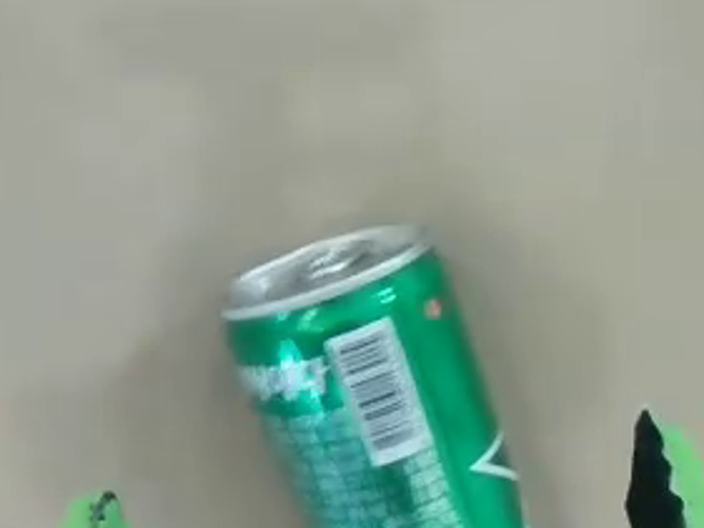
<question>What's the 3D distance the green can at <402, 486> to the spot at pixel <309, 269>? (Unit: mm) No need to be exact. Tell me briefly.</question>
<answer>The distance is about 57 mm.</answer>
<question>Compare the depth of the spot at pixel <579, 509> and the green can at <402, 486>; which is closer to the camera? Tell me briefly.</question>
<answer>The green can at <402, 486> is closest.</answer>
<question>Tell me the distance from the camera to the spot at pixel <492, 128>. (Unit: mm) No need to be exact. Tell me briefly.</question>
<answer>Roughly 231 mm from the viewpoint.</answer>
